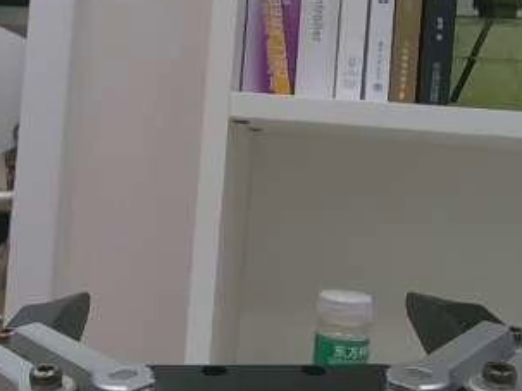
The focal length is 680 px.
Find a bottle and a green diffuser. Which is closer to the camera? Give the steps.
Bottle: pixel (343, 312), depth ≈ 48.8 cm
Green diffuser: pixel (505, 50), depth ≈ 56.6 cm
Compare the depths: 48.8 < 56.6
Closer to the camera: bottle
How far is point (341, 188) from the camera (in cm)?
70.4
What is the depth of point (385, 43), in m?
0.519
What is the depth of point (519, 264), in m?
0.681
